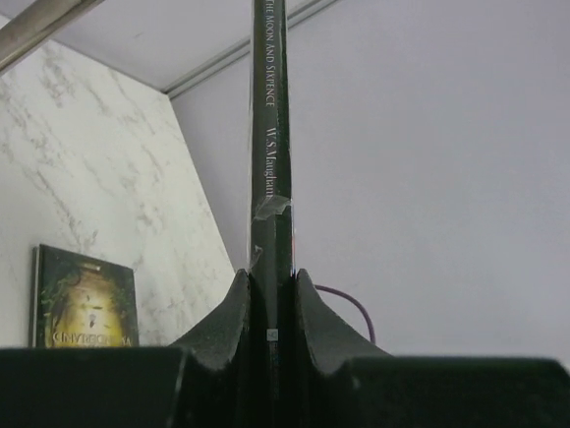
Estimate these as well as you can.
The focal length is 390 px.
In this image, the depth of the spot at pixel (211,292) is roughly 77.8 centimetres.
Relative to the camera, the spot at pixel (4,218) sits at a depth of 43.8 centimetres.
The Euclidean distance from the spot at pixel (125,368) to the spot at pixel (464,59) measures 89.7 centimetres.
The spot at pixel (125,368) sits 3.3 centimetres from the camera.
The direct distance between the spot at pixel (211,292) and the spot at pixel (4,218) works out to 41.4 centimetres.
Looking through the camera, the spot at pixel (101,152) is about 64.2 centimetres away.
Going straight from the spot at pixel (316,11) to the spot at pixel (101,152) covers 56.4 centimetres.
